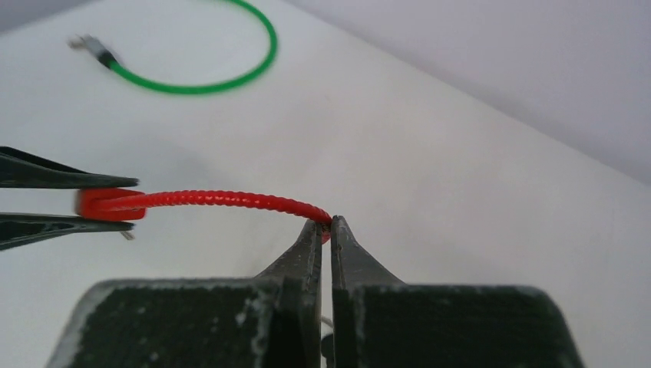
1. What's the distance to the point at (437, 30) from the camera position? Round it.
Around 53 cm.
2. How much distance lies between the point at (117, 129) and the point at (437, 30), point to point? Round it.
Around 49 cm.
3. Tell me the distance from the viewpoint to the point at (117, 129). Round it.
Around 42 cm.
